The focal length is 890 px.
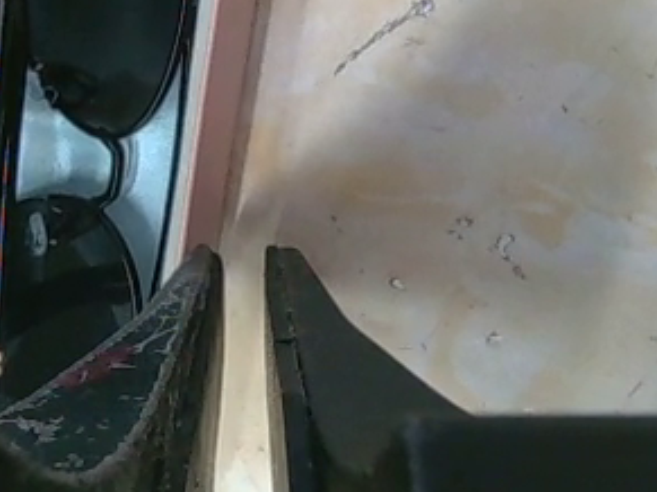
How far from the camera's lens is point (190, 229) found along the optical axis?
148mm

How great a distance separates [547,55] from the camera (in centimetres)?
12.6

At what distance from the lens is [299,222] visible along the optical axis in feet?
0.495

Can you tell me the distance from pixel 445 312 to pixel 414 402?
0.061 meters

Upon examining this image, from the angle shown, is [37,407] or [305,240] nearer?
[37,407]

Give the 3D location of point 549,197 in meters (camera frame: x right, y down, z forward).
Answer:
(0.032, -0.007, 0.133)

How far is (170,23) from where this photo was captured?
0.142 meters

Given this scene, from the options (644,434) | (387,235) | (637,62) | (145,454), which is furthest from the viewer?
(387,235)

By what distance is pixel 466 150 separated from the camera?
0.444 ft

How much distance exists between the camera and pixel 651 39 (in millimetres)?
120

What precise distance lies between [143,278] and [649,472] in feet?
0.442

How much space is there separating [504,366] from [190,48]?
7.2 centimetres

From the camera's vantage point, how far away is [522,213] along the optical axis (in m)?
0.135

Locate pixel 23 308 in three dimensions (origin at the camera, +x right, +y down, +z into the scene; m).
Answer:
(-0.055, 0.011, 0.160)

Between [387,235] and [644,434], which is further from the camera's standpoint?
[387,235]

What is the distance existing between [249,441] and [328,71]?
0.240ft

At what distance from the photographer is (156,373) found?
0.300ft

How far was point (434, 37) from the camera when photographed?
13.1cm

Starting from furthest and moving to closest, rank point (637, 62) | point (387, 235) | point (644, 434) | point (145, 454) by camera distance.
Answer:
point (387, 235), point (637, 62), point (145, 454), point (644, 434)

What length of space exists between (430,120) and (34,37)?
0.231ft

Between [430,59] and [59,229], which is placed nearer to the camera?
[430,59]

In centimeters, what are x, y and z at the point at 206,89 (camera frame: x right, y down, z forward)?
(-1.9, -2.5, 13.9)

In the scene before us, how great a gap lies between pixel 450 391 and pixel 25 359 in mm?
76
